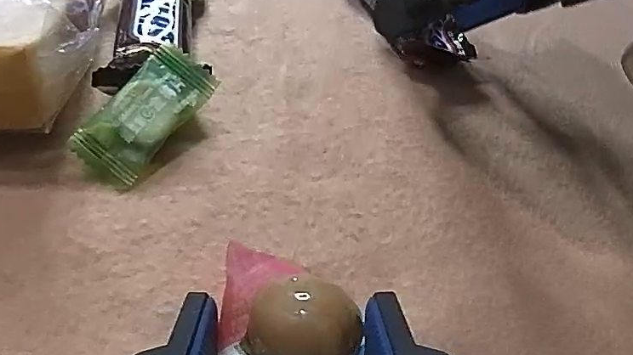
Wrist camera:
Since the pink sachet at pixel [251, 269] won't move, the green candy packet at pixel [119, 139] must go to the right in the image to meet it.
The way the pink sachet must go, vertically in the frame, to land at the green candy packet is up.
